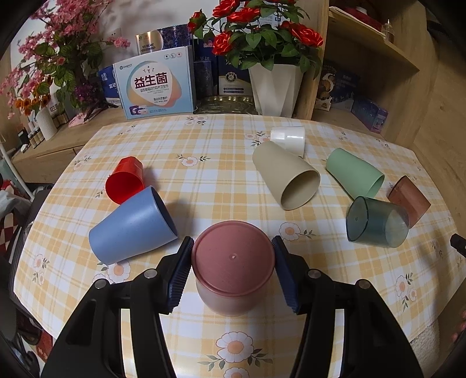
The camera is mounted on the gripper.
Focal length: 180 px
Could you estimate how far the blue cup seen at (139, 226) is from the camera? The estimated depth of the blue cup seen at (139, 226) from the camera is 0.169 metres.
which of the beige cup seen at (279, 166) and the matte terracotta cup seen at (233, 256) does the camera see from farther away Between the beige cup seen at (279, 166) and the matte terracotta cup seen at (233, 256), the object deeper in the scene is the beige cup.
Along its longest axis, how long is the beige cup seen at (279, 166)? Measured end to end, the beige cup seen at (279, 166) is approximately 0.116 metres.
